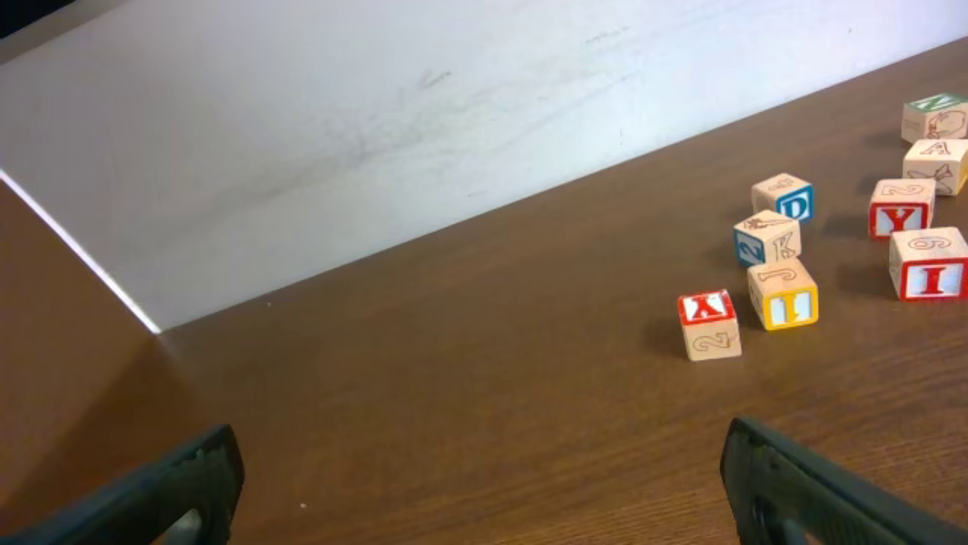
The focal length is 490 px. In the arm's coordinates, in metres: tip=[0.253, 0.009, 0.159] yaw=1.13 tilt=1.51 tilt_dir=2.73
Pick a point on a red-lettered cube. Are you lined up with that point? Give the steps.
Red-lettered cube: at (708, 321)
Where the gripper would land, going straight down: below the image
Error right in the image: about 0.092 m
Error up in the image: about 0.175 m
Image right, in the arm's axes = (cos(yaw), sin(yaw)) = (cos(1.13), sin(1.13)) = (0.427, 0.904)
Image up, in the arm's axes = (-sin(yaw), cos(yaw)) = (-0.904, 0.427)
Move = error right * image right + error up * image up = 0.092 * (0.427, 0.904) + 0.175 * (-0.904, 0.427) = (-0.119, 0.158) m
Goal = tip + move = (0.253, 0.009) + (-0.119, 0.158) = (0.134, 0.167) m
Distance to move = sqrt((-0.119)^2 + 0.158^2) = 0.198 m
Lined up (within 0.02 m)? 0.198 >= 0.02, so no
